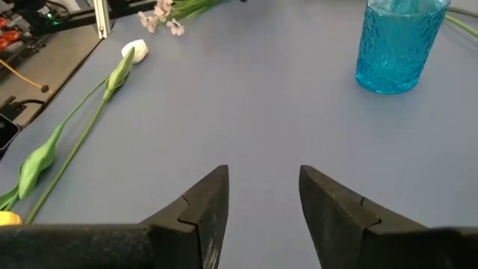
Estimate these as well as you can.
Operator: Figure out whether the green stem at x=32, y=215 lies left or right of the hand.
Robot: left
Operator: In the picture from the camera on the wrist, what's the up/down difference between the green stem at x=32, y=215 and the gripper's direction line in inches? No need to be exact.
Robot: 4in down
Operator: Sideways move to line up with the broad green leaf at x=118, y=75, please. (Unit: inches) No need to be exact.
Robot: 8in left
Operator: How far forward, along the gripper's axis, is the broad green leaf at x=118, y=75 from the tips of the jaws in inches? No need to be exact.
Robot: about 11in
